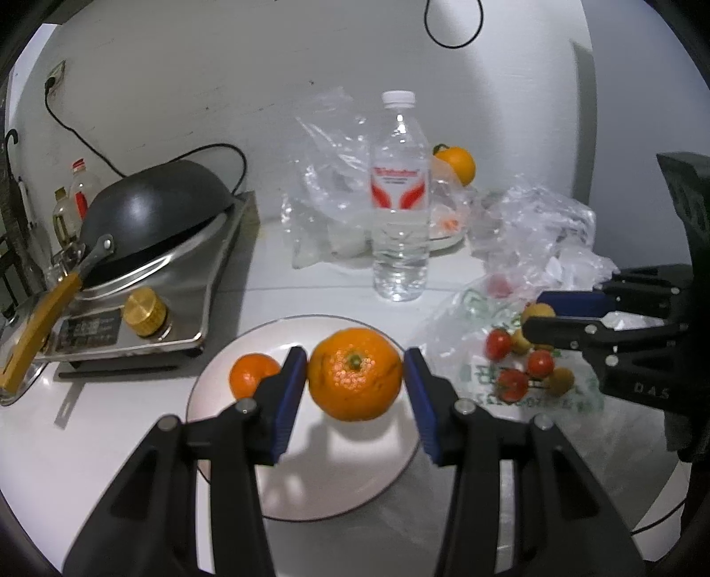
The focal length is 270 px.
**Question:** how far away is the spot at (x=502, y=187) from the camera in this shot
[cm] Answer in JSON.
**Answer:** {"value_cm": 63.5}

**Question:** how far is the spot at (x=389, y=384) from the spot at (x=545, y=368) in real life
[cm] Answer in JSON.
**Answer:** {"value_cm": 17.3}

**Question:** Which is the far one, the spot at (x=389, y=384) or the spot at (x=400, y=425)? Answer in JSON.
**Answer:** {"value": "spot at (x=400, y=425)"}

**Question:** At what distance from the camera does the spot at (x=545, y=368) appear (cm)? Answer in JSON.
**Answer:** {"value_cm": 18.6}

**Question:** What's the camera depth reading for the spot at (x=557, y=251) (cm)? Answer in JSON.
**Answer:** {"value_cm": 26.1}

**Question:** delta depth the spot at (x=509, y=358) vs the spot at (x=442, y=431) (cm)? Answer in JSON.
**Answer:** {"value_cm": 15.3}

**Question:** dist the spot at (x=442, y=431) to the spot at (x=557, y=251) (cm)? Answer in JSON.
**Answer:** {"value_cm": 30.4}

